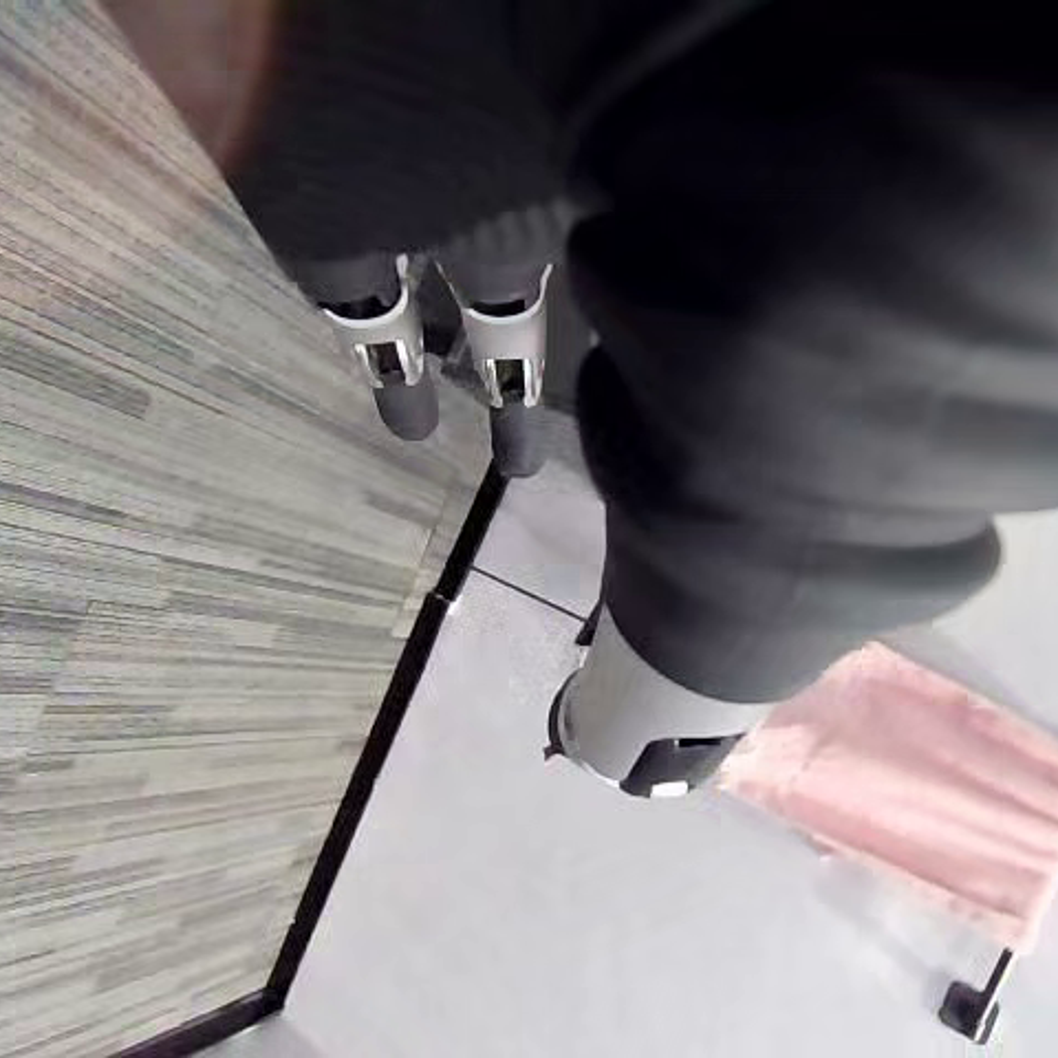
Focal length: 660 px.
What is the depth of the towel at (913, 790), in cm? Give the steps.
True size ≈ 24.8 cm
Endpoints: (872, 865), (968, 691)
Apparent size = √((968 - 872)² + (865 - 691)²) = 199 px
Distance = focal length · true size / apparent size = 660 · 24.8 / 199 = 82.3 cm
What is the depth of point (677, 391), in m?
0.10
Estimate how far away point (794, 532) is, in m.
0.12
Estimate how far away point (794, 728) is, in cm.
87.2
